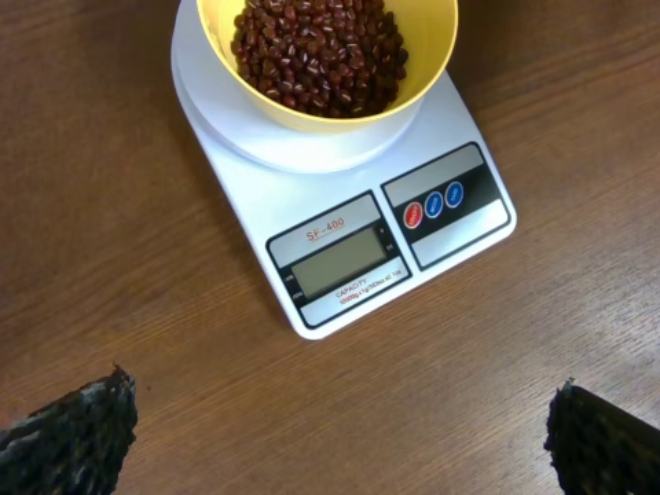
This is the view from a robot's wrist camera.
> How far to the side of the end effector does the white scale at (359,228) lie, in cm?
0.6 centimetres to the right
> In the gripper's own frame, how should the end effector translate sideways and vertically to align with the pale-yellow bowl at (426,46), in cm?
4.0 centimetres to the right and 6.5 centimetres up
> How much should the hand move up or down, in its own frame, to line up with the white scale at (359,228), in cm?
3.0 centimetres down
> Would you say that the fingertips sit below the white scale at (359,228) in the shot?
yes
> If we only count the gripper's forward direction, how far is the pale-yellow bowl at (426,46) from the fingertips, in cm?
around 18.2 centimetres
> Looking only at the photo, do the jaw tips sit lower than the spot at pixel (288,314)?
yes
